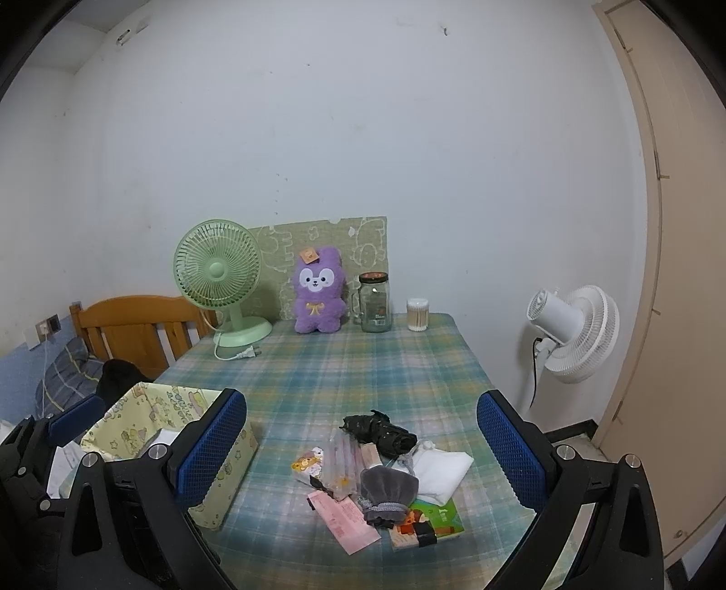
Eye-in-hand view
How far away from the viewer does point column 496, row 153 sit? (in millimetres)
626 millimetres.
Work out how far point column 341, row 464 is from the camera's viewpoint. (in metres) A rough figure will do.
0.27 metres.
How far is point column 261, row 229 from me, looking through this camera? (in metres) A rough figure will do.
0.73 metres.
